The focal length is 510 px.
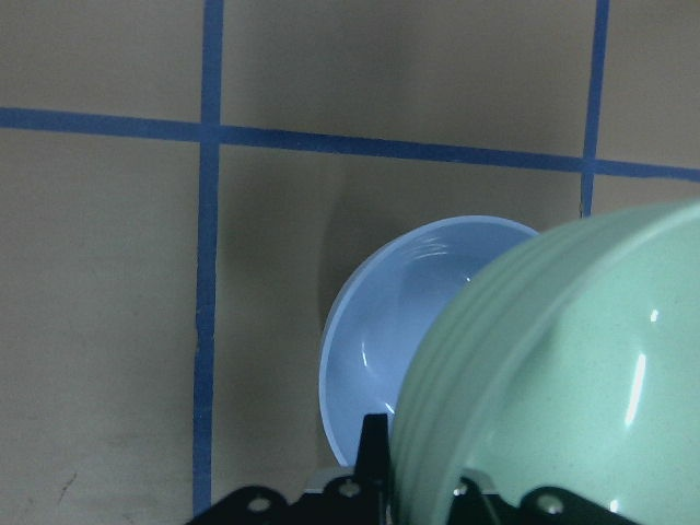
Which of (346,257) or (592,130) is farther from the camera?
(592,130)

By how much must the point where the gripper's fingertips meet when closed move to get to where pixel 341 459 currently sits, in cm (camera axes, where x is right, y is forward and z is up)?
(-1.7, 6.9, -3.1)

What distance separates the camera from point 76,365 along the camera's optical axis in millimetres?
264

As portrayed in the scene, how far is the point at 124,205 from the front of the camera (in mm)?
261

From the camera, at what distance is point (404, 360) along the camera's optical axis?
0.296 meters

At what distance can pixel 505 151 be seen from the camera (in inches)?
12.45

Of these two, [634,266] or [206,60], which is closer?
[634,266]

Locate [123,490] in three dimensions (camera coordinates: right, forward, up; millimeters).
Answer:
(-126, 277, -124)

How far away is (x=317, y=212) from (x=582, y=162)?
180 mm

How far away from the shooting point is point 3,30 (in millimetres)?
239

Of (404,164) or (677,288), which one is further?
(404,164)

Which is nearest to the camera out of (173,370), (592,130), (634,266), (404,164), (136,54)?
(634,266)

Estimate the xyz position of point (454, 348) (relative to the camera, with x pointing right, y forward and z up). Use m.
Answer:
(0.025, 0.127, -0.021)

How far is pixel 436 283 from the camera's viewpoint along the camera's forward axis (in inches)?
11.57

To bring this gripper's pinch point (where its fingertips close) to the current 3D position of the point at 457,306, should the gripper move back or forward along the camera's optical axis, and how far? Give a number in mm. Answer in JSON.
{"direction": "back", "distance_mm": 19}

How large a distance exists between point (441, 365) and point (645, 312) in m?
0.089

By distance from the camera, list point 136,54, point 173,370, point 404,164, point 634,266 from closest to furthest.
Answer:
point 634,266
point 136,54
point 173,370
point 404,164

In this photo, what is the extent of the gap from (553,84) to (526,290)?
25.0cm

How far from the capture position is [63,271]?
25.7cm

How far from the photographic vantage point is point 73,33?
24.7 cm

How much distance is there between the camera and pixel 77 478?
270mm

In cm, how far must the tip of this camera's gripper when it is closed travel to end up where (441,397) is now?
4.9

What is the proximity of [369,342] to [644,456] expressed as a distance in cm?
14.6

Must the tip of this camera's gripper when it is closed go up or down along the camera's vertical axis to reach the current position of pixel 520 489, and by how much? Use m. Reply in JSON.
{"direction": "down", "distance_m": 0.021}

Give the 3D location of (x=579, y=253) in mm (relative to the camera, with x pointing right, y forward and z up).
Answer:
(52, 117, 3)

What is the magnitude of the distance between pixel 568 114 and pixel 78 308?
1.019ft

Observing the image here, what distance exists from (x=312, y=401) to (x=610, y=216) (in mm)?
214
